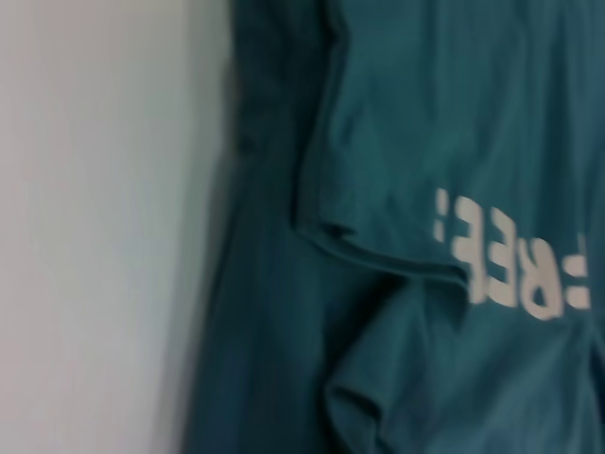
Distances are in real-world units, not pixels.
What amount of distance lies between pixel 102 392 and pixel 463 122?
22.9 cm

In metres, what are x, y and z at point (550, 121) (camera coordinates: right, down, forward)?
(0.172, -0.074, 0.393)

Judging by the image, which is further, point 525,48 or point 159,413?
point 525,48

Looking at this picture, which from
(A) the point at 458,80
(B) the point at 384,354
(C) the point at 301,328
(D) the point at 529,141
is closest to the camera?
(C) the point at 301,328

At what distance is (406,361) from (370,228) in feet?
0.193

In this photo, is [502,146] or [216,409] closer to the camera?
[216,409]

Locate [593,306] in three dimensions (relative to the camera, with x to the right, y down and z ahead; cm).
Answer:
(21.2, 5.4, 41.5)

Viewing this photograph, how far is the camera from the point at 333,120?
0.599 feet

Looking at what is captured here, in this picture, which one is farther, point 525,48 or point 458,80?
point 525,48

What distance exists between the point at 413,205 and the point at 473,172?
66mm

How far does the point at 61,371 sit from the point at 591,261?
38.7 centimetres

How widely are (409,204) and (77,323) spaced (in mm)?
155

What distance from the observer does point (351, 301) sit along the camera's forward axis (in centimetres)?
21.7

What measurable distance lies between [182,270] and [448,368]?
0.445 feet

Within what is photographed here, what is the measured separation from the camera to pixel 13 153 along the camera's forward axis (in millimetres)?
142

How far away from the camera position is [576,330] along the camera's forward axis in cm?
36.3

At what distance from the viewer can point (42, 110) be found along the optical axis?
14.8 cm

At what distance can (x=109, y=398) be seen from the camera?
0.153 metres

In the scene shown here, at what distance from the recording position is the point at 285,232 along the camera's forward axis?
184mm

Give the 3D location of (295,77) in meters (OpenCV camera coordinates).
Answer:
(0.000, -0.049, 0.185)

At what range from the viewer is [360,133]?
20.1 cm

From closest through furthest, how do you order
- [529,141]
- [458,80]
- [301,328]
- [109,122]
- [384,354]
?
1. [109,122]
2. [301,328]
3. [384,354]
4. [458,80]
5. [529,141]

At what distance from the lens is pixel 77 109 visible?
0.154 meters
